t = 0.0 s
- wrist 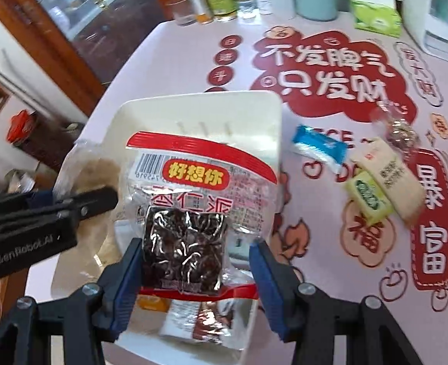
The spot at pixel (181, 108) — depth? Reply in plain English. About 0.326 meters.
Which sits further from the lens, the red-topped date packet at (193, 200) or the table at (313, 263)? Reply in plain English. The farther one is the table.
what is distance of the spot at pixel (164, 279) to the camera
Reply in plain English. 0.109 meters, roughly.
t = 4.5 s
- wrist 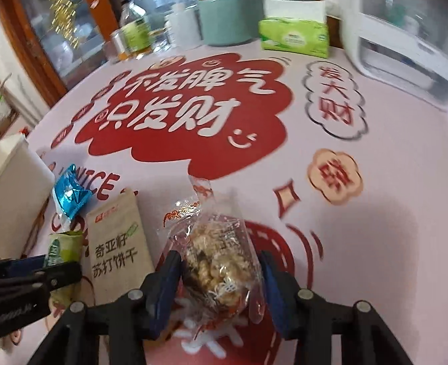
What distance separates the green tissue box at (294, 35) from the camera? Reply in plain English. That's 0.288 meters.
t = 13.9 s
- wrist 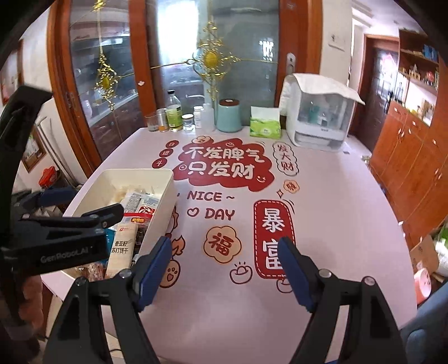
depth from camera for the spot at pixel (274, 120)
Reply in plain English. Roughly 0.653 meters.
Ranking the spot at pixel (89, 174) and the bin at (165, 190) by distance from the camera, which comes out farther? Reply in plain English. The spot at pixel (89, 174) is the farther one.
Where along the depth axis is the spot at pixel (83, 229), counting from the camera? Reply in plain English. 0.083 meters or so.
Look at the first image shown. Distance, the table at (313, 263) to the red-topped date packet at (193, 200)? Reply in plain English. It's about 0.208 meters.
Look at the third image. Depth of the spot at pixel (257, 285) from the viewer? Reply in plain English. Roughly 0.287 meters from the viewpoint.
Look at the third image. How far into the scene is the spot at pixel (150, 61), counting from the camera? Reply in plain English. I'd say 0.585 meters.
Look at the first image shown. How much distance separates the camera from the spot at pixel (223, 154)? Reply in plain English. 0.116 meters, roughly.
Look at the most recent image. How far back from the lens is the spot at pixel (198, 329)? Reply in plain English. It's roughly 0.226 meters from the lens.
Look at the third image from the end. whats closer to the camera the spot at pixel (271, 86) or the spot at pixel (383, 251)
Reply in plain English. The spot at pixel (383, 251), by the look of it.
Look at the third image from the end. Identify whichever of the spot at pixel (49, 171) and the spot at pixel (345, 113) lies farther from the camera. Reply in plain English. Farther: the spot at pixel (49, 171)
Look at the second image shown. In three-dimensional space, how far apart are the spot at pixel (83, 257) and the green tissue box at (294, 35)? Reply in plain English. Close to 0.447 meters.
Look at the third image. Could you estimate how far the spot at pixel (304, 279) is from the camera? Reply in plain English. I'd say 0.074 meters.
